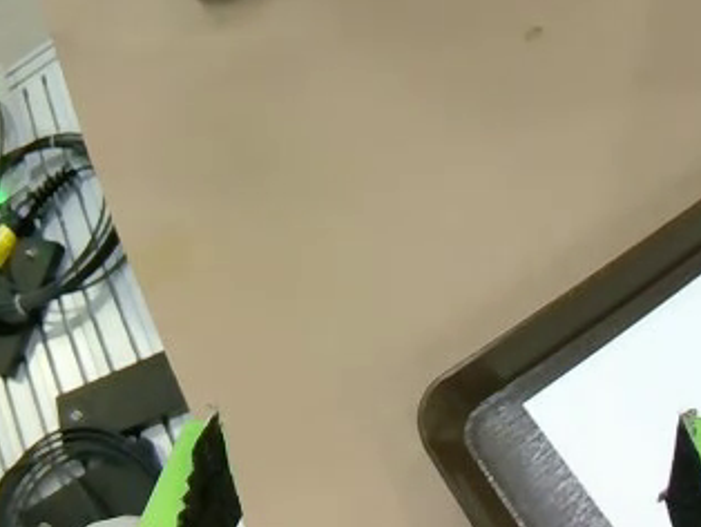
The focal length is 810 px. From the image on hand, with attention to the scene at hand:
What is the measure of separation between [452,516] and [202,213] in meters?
0.29

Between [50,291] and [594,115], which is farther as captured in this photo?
[50,291]

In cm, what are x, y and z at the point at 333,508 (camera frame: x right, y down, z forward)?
(-1.2, 14.8, 47.4)

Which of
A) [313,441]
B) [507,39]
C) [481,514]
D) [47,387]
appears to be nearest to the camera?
[481,514]

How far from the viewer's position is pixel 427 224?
0.54 m

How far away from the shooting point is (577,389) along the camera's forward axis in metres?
0.46

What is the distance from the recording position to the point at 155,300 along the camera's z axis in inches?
22.90

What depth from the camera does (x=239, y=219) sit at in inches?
23.30

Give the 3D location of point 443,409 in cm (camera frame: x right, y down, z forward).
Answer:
(5.2, 8.5, 45.8)

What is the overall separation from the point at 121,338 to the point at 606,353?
472mm

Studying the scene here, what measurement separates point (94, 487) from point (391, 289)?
346 millimetres

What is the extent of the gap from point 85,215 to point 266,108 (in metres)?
0.30

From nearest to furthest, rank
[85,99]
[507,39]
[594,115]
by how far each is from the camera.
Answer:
[594,115] < [507,39] < [85,99]

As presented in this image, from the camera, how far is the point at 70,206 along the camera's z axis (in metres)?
0.85

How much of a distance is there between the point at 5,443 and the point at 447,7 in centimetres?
58.3

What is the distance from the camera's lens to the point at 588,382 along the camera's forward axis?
0.45 metres

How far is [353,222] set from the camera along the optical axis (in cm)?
56.1

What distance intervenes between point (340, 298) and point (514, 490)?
0.17 m

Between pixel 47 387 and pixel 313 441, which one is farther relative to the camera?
pixel 47 387

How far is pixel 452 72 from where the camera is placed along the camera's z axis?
59.6cm

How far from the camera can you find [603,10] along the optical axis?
1.910 feet

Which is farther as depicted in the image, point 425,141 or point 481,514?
point 425,141

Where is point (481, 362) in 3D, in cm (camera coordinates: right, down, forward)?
(7.5, 5.8, 46.0)
